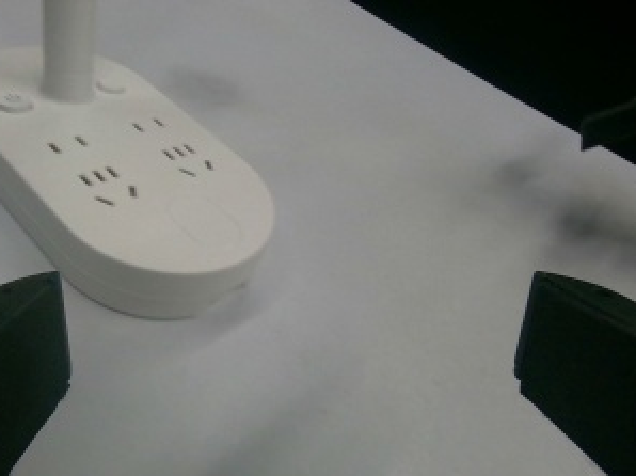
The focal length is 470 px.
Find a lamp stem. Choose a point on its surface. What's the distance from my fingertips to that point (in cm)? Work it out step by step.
Where the fingertips would meet: at (289, 287), depth ~ 11.4 cm
Lamp stem: at (65, 50), depth ~ 20.5 cm
Forward = object depth - fingertip depth = 20.5 - 11.4 = 9.1 cm
Right of the fingertips ~ -9.2 cm
Down from the fingertips ~ -9.9 cm
Distance = sqrt(forward**2 + right**2 + down**2) = sqrt(9.1**2 + (-9.2)**2 + (-9.9)**2) = 16.3 cm
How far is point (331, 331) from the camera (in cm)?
21.5
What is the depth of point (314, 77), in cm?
41.0
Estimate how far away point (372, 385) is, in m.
0.201
